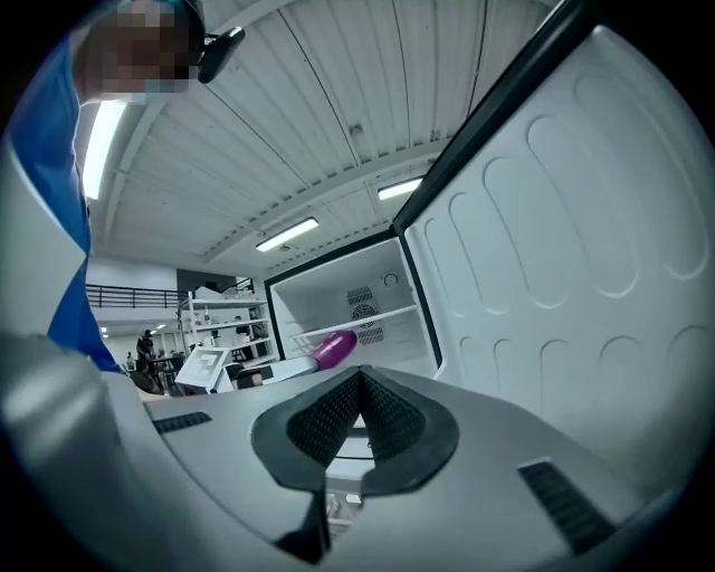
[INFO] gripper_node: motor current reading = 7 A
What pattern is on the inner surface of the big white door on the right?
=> It has rows of elongated, rounded outlines molded into it.
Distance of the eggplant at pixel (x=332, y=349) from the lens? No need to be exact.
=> About 25cm
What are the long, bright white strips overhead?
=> Ceiling lights.
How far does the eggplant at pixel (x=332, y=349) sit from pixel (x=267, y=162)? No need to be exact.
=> About 217cm
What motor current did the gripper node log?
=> The gripper node logged a motor current of 7 A.
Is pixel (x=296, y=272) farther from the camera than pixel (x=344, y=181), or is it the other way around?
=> Pixel (x=344, y=181)
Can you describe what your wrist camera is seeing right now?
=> My gripper is in front of an open white fridge or freezer with a purple object near its opening. A person in blue and white is close by on the left, with their face blurred out. Behind them is a large room with shelves, a railing, ceiling lights and a pale panelled ceiling.
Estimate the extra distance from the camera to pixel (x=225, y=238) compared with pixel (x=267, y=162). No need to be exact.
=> About 99cm
